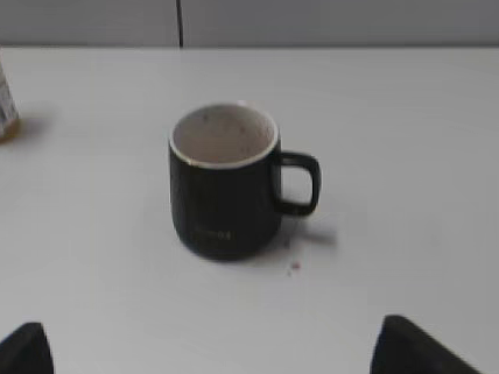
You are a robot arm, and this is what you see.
Width-wise, the mug comes in at 0.108 m.
